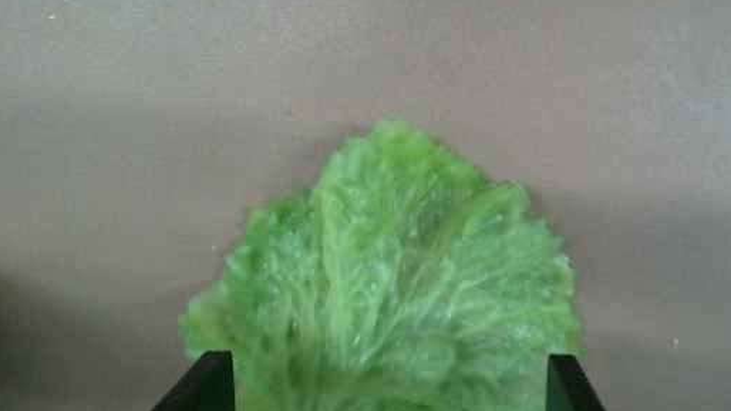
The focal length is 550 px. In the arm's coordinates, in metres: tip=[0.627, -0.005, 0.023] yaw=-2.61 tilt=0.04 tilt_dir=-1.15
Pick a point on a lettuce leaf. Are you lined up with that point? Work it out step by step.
Lettuce leaf: at (393, 310)
Where the gripper would land: (395, 363)
Error right in the image ≈ 0.000 m
Error up in the image ≈ 0.015 m
Image right, in the arm's axes = (cos(yaw), sin(yaw)) = (cos(-2.61), sin(-2.61)) = (-0.862, -0.507)
Image up, in the arm's axes = (-sin(yaw), cos(yaw)) = (0.507, -0.862)
Move = error right * image right + error up * image up = 0.000 * (-0.862, -0.507) + 0.015 * (0.507, -0.862) = (0.008, -0.013) m
New position = tip + move = (0.627, -0.005) + (0.008, -0.013) = (0.635, -0.018) m
Length of the move = sqrt(0.008^2 + (-0.013)^2) = 0.015 m
Lined up (within 0.02 m)? 0.015 < 0.02, so yes
